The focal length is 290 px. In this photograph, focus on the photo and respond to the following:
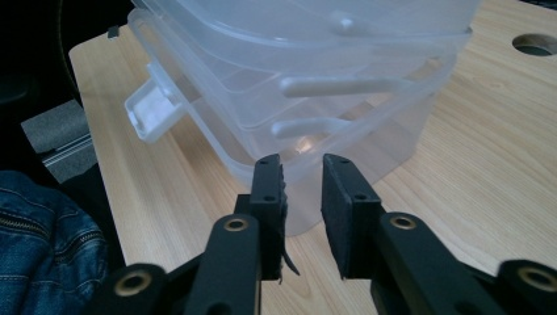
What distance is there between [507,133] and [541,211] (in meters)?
0.08

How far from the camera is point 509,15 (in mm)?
389

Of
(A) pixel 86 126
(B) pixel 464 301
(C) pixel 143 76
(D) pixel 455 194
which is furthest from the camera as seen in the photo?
(A) pixel 86 126

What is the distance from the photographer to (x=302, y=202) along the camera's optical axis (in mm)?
216

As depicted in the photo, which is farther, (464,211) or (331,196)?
(464,211)

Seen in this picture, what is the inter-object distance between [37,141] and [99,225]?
1.55 meters

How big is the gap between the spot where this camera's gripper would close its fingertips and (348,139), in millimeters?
84

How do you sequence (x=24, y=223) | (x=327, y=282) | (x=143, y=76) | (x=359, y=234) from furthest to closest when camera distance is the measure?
(x=143, y=76), (x=24, y=223), (x=327, y=282), (x=359, y=234)

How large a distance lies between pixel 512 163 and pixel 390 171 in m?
0.10

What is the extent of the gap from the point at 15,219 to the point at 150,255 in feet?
0.46

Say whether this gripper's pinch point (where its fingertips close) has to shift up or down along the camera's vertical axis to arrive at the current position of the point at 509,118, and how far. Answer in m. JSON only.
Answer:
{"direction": "up", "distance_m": 0.045}

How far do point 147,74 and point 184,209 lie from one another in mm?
267

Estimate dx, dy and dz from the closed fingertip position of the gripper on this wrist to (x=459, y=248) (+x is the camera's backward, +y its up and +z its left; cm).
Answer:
(-10.2, -6.3, -12.8)

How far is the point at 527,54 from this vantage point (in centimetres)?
33.5

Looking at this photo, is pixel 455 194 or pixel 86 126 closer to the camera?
pixel 455 194

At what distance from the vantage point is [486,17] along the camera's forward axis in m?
0.39

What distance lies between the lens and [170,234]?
0.26 m

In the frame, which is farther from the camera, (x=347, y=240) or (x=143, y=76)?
(x=143, y=76)

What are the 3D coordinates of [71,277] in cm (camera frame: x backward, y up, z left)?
(-29.2, -12.4, 21.2)

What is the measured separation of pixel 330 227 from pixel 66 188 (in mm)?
458

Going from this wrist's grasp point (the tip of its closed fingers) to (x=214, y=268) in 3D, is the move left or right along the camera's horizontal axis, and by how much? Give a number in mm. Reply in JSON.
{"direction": "left", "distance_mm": 21}

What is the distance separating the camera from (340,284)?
213 mm

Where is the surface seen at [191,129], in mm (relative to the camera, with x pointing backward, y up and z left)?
(-347, 34, 106)

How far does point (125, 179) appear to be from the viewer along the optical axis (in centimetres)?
31.4

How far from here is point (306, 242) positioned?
23.7 cm

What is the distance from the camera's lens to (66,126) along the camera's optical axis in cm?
151.2

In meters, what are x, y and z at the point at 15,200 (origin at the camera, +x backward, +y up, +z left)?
(-0.290, -0.044, 0.268)
